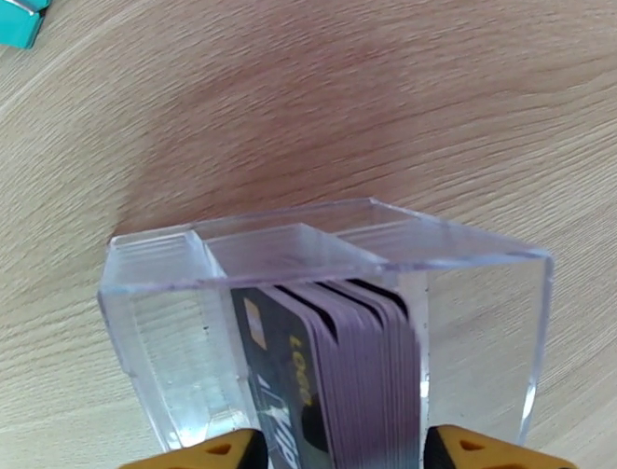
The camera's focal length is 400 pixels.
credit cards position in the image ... (347, 378)
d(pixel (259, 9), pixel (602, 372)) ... 23.6 centimetres
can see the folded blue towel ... false
